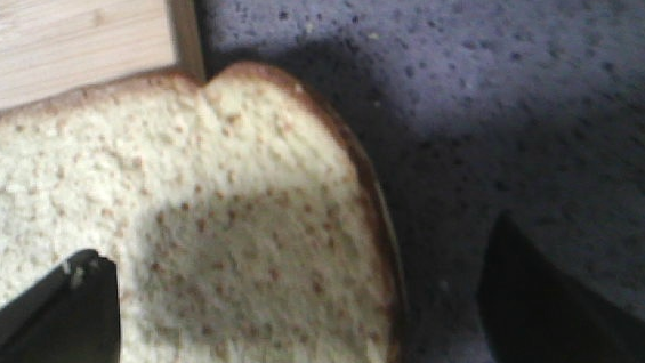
vertical gripper-frame offset to the bread @ 231,196? A rough figure will do.
1 cm up in the wrist view.
Would the bread @ 231,196 remain out ahead of the end effector after it moves 5 cm forward?
no
Is the bread @ 231,196 on the left or right of the gripper as seen in the photo?
I'm going with left.
